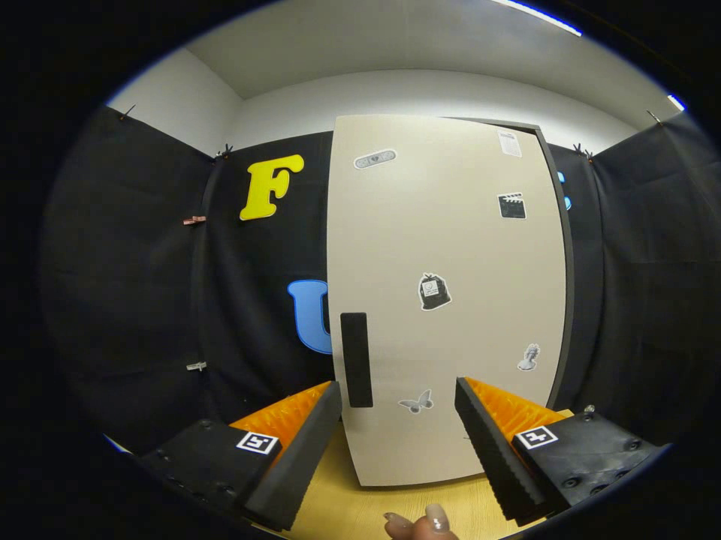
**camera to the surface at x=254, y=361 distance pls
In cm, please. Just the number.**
79.6

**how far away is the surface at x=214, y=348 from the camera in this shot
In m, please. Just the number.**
0.795

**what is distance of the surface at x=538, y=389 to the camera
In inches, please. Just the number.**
9.8

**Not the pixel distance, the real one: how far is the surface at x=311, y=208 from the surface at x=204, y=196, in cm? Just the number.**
55.2

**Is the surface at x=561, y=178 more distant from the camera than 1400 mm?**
Nope

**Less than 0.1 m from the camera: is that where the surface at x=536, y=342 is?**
Nope

